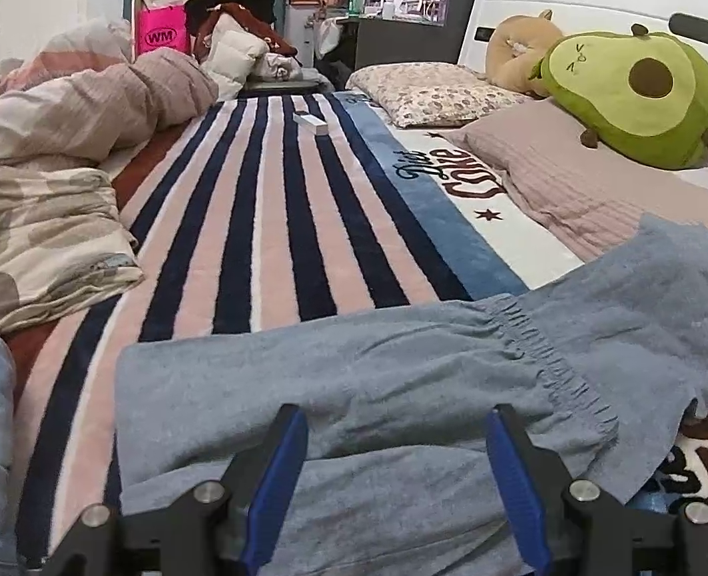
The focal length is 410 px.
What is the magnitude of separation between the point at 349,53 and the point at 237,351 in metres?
1.546

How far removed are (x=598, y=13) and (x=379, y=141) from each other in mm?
685

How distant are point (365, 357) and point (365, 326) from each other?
34 mm

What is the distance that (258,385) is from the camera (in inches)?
8.45

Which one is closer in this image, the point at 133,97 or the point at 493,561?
the point at 493,561

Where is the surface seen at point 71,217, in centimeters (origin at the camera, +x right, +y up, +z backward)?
(-32.1, 8.2, -37.7)

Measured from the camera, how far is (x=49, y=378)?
26.3cm

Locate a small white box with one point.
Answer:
(311,123)

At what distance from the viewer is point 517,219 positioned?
0.513 metres

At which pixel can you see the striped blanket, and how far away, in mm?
(268, 231), 472 mm

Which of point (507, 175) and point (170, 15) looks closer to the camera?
point (507, 175)

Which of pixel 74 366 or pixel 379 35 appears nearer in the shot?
pixel 74 366

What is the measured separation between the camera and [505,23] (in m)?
0.975

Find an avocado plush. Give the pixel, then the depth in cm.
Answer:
(641, 98), 51.5 cm

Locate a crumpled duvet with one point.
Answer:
(21, 191)

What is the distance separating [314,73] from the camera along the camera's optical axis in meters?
1.914

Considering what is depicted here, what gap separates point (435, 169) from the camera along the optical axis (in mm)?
664

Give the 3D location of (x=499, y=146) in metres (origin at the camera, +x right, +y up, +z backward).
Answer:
(0.247, 0.250, -0.649)

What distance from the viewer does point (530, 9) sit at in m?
0.959

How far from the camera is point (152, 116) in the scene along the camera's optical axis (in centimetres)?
77.5

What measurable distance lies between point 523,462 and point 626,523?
30 millimetres

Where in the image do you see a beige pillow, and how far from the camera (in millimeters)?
(634,191), 441 millimeters
